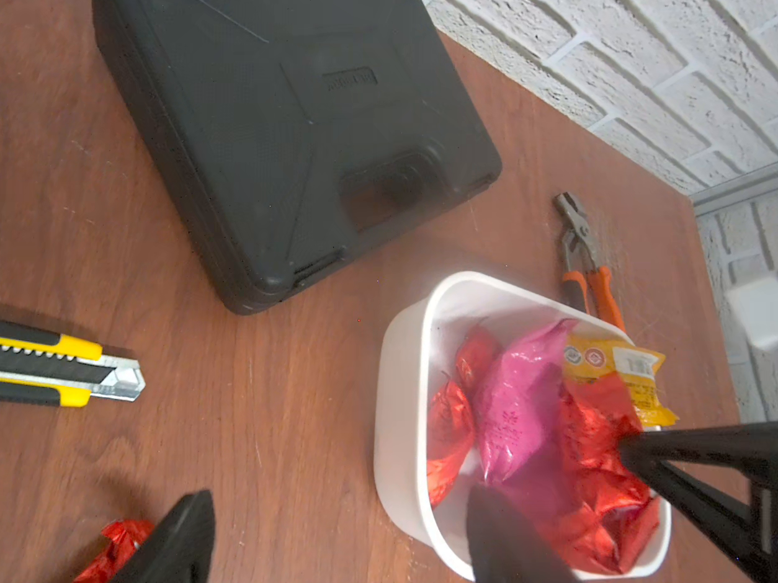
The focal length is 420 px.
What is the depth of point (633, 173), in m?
0.598
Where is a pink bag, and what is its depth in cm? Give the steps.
Location: (516, 400)
Opposite edges: (477, 390), (557, 407)
Span in pixels = √((557 - 477)² + (407 - 390)²) = 82 px
Physical span ≈ 5.5 cm
Distance = focal length × physical span / span in pixels = 420 × 5.5 / 82 = 28.2 cm
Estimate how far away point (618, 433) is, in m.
0.277
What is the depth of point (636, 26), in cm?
47.1
